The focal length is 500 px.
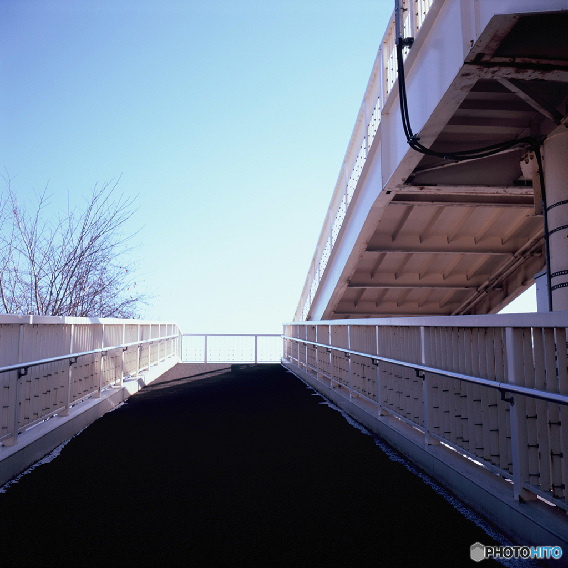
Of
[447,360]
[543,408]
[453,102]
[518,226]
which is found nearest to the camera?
[543,408]

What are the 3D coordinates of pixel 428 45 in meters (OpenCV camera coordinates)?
(1.72, -2.84, 5.99)

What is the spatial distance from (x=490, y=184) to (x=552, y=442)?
684cm

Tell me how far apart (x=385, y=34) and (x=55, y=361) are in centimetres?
656

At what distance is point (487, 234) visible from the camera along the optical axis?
11.9 m

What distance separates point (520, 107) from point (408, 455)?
17.0 feet

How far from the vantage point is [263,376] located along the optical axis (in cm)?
1298

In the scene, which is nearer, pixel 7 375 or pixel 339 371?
pixel 7 375

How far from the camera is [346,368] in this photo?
8.16 metres

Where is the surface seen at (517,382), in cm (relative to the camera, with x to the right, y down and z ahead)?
(140, 59, 301)

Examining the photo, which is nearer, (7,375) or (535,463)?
(535,463)

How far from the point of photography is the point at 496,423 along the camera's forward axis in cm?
344

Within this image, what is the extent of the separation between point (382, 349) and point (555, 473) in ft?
10.1

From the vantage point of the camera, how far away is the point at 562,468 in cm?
279

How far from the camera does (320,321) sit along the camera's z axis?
30.0 feet

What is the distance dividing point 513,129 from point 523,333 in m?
5.71

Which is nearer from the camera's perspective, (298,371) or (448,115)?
(448,115)

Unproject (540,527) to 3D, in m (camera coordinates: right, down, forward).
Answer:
(1.34, 1.27, 2.62)

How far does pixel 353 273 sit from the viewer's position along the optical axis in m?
12.2

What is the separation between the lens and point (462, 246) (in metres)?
12.0

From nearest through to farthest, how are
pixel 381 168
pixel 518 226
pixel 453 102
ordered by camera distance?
pixel 453 102 → pixel 381 168 → pixel 518 226

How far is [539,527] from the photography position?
263cm

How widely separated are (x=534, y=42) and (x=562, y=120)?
2.24 m
